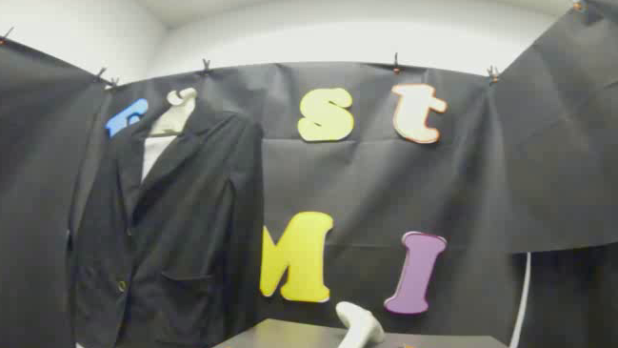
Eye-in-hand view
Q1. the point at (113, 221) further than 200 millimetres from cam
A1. yes

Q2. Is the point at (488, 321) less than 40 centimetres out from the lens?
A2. no

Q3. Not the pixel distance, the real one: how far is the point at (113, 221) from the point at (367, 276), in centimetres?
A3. 72.4

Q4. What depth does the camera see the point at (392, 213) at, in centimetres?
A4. 94.5

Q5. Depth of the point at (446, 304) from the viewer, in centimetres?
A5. 83.5

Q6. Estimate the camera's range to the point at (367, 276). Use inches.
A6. 35.1

